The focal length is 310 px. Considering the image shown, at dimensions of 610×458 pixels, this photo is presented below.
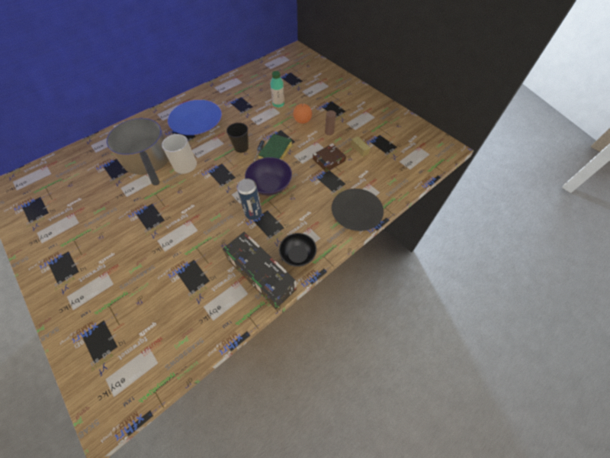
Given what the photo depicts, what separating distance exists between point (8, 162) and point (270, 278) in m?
0.99

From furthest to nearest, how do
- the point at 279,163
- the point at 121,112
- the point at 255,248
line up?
the point at 121,112 > the point at 279,163 > the point at 255,248

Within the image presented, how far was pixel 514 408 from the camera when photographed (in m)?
1.34

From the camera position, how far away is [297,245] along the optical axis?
2.890 ft

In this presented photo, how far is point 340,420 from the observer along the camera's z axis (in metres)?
1.32

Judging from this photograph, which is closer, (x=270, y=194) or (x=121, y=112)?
(x=270, y=194)

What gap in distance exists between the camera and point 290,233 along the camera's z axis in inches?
35.71

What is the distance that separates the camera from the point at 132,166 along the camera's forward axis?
3.249 ft

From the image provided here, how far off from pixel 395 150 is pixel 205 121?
71.2 cm

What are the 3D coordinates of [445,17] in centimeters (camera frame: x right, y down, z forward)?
(41.8, -62.6, 90.9)

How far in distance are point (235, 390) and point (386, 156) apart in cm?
119.1

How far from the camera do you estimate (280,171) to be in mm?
1009

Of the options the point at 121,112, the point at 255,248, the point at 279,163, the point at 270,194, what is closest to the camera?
the point at 255,248

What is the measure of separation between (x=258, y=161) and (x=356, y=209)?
35.2cm

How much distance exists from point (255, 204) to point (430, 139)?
0.69 m

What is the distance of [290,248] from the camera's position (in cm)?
87.6

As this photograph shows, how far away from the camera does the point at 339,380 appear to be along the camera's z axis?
4.591 feet

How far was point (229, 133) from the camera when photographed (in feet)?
3.43

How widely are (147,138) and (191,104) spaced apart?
22.0 cm

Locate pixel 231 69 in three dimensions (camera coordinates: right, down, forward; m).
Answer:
(-0.320, -0.695, 1.333)

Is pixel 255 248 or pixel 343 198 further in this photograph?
pixel 343 198

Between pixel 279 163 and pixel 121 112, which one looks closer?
pixel 279 163

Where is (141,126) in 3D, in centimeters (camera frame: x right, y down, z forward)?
(-56.4, -35.4, 105.7)
